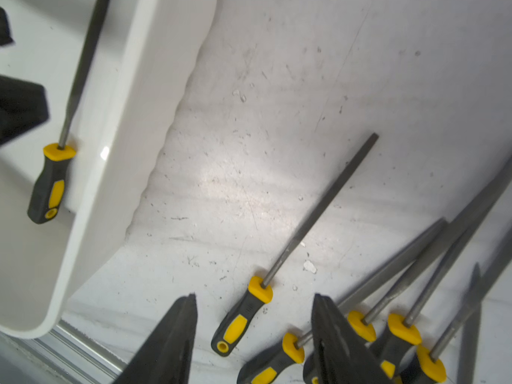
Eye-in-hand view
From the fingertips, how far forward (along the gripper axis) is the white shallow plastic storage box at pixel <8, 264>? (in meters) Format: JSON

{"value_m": 0.062}

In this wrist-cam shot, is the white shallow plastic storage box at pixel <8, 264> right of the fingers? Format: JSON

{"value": false}

